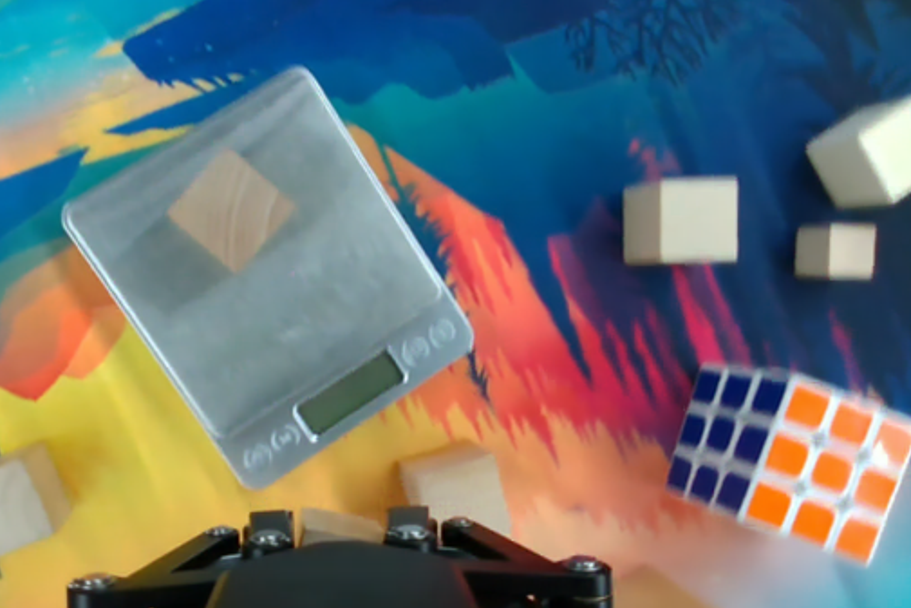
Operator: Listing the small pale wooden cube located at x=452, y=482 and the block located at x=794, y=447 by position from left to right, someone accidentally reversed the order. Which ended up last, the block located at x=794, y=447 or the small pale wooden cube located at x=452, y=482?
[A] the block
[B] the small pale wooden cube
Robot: [B]
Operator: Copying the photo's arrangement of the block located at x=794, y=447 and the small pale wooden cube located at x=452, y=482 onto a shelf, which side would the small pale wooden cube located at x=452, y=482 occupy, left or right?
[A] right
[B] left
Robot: [B]
